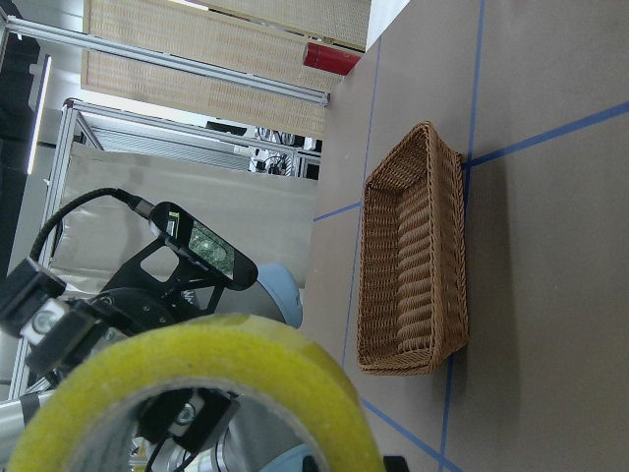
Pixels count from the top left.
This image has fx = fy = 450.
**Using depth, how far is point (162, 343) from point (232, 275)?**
22 cm

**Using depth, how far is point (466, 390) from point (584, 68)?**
39 cm

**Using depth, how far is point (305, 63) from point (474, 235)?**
89 cm

